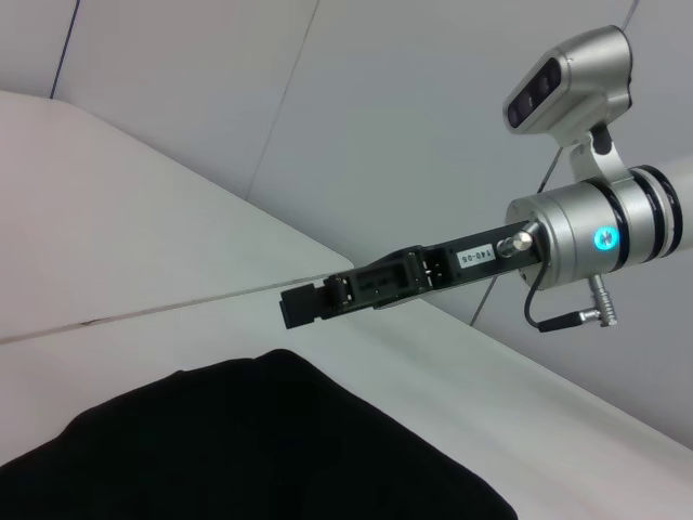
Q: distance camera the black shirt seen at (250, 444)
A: It's about 390 mm away.
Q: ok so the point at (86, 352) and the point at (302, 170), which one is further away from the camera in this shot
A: That's the point at (302, 170).
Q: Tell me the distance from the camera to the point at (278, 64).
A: 927 mm or so.
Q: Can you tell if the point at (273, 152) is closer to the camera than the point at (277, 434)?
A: No.
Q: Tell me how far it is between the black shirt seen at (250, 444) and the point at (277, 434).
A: That's roughly 21 mm.
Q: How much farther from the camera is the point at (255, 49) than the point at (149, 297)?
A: 402 mm, approximately.
